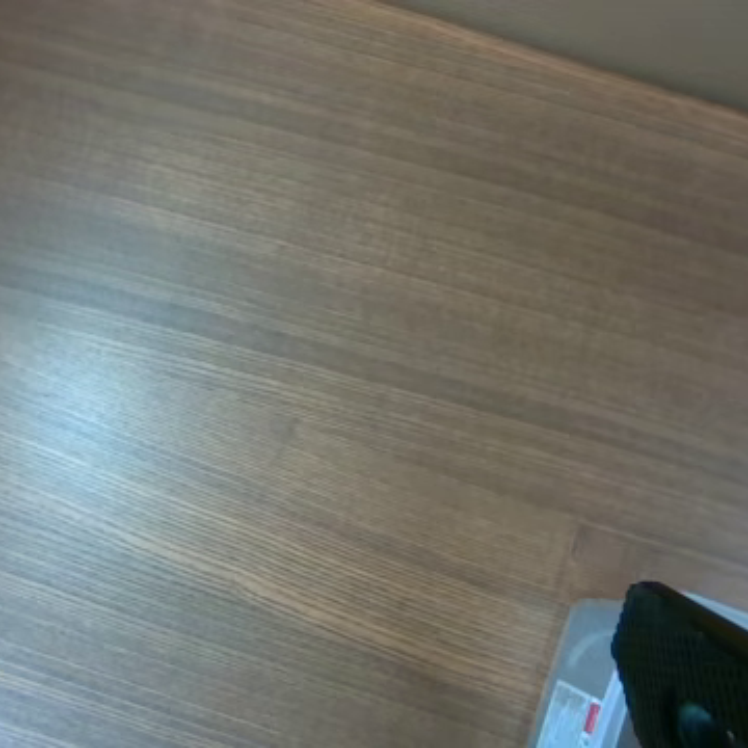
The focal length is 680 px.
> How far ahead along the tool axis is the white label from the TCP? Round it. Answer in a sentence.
The axial distance from the jaws to the white label is 6 inches.
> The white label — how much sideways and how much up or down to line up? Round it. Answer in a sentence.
The end effector points straight at the white label after shifting 5 inches to the right and 9 inches down.
